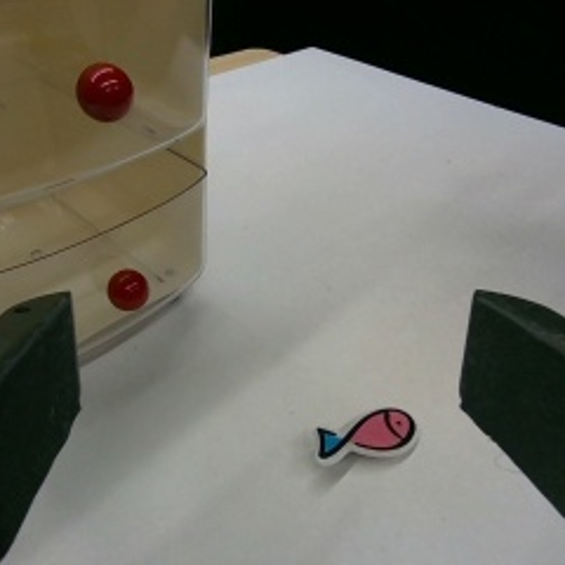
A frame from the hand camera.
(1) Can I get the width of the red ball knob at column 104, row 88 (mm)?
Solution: About 17 mm
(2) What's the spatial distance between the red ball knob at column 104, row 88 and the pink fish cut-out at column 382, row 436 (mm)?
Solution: About 174 mm
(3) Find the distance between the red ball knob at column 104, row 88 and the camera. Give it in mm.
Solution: About 153 mm
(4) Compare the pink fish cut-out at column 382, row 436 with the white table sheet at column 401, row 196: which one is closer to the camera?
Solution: The pink fish cut-out
